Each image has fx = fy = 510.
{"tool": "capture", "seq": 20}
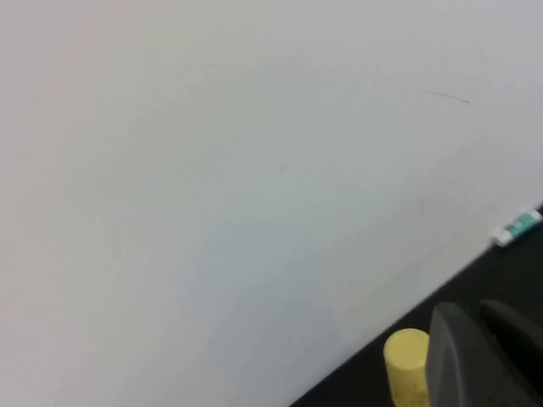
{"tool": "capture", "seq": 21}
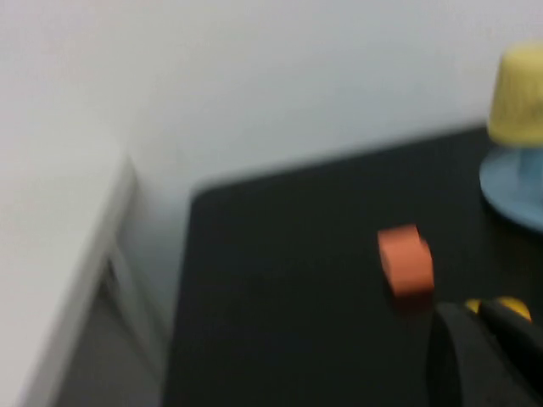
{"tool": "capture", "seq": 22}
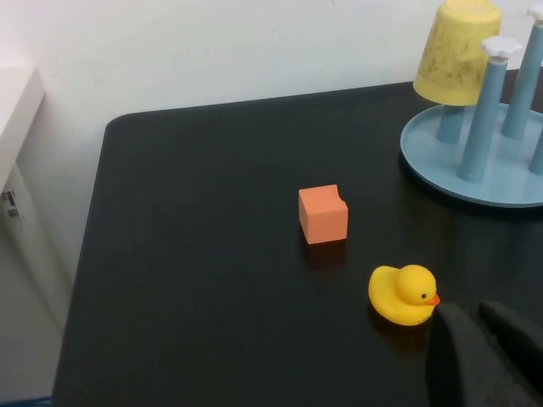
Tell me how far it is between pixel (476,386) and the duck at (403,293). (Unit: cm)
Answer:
roughly 31.6 cm
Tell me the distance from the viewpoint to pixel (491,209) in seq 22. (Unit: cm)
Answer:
roughly 49.4 cm
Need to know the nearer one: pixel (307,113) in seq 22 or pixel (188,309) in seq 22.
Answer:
pixel (188,309) in seq 22
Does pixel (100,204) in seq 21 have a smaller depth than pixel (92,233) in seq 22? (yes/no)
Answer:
no
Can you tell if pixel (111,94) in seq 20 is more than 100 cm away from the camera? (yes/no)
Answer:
no
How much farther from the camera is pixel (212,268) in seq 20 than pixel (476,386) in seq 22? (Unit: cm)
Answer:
53.5 cm
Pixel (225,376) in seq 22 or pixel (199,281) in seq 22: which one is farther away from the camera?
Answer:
pixel (199,281) in seq 22
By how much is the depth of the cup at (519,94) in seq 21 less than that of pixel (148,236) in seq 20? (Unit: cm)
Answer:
7.6 cm
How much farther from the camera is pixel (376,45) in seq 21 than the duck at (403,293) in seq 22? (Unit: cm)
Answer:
26.3 cm
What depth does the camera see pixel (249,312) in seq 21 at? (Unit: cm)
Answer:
roughly 48.3 cm
